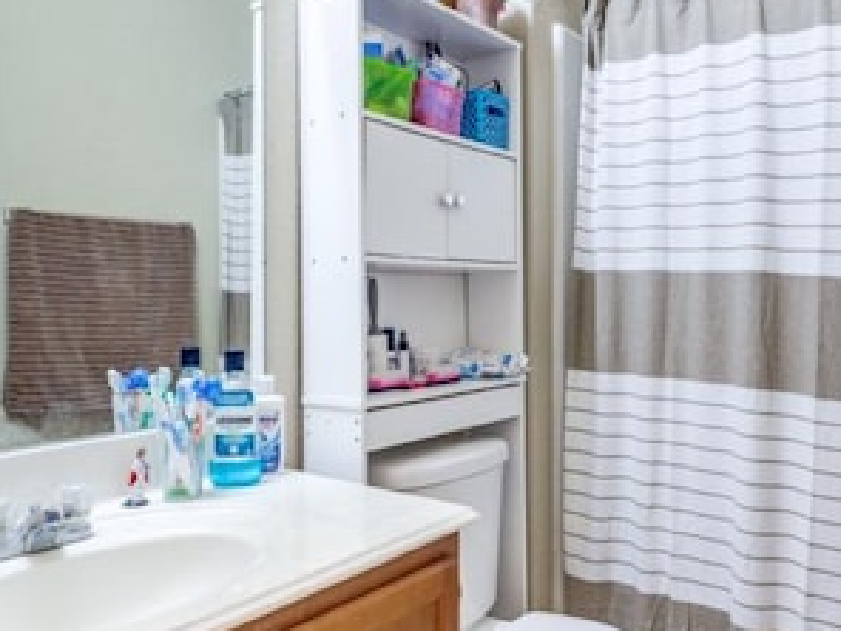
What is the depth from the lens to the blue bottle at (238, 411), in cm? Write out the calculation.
Opposite edges: (227, 353), (241, 486)
Physical size parallel to the image plane ≈ 22.1 cm
Size in the image = √((241 − 227)² + (486 − 353)²) = 134 px
Focal length ≈ 730 px
Depth = focal length × physical size ÷ size in the image = 730 × 22.1 ÷ 134 = 120.4 cm
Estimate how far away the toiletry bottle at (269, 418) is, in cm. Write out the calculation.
Opposite edges: (267, 374), (272, 475)
Physical size parallel to the image plane ≈ 17.7 cm
Size in the image = √((272 − 267)² + (475 − 374)²) = 101 px
Depth = focal length × physical size ÷ size in the image = 730 × 17.7 ÷ 101 = 127.9 cm
